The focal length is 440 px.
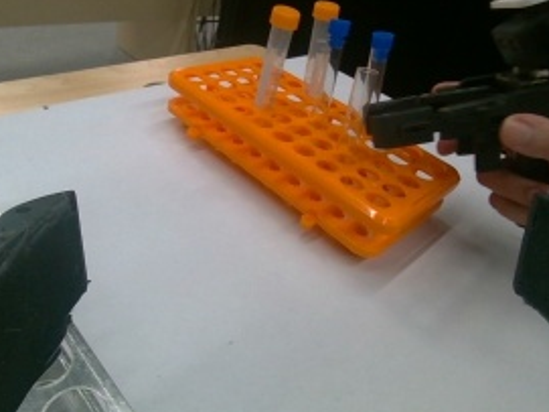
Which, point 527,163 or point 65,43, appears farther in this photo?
point 65,43

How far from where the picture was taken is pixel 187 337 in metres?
0.241

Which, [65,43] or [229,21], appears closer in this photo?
[229,21]

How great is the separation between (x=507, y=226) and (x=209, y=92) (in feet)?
0.959

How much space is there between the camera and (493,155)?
0.294 m

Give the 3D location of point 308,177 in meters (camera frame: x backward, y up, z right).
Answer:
(-0.316, 0.020, 0.024)

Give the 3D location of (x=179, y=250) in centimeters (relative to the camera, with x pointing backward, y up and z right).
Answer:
(-29.1, -2.9, -6.4)

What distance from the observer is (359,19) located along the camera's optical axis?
124.8 cm

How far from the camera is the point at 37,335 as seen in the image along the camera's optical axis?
0.234ft

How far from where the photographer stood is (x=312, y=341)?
0.259m

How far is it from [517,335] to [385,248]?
102 millimetres

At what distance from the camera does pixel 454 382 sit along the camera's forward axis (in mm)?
261

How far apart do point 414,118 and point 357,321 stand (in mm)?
137

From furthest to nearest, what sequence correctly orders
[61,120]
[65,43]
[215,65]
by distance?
[65,43] → [215,65] → [61,120]

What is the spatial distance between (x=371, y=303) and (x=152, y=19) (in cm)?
173.4

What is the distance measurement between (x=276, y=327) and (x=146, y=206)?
13.1 centimetres

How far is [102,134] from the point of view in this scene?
1.229 feet

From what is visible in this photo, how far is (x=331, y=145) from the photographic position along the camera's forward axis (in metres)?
0.350

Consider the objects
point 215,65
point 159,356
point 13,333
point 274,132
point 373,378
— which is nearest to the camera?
point 13,333

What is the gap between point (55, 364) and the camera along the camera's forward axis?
139 millimetres

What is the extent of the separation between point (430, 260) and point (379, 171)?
79mm

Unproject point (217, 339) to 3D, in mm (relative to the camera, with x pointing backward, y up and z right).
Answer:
(-245, -74, -32)

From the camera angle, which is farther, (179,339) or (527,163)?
(527,163)
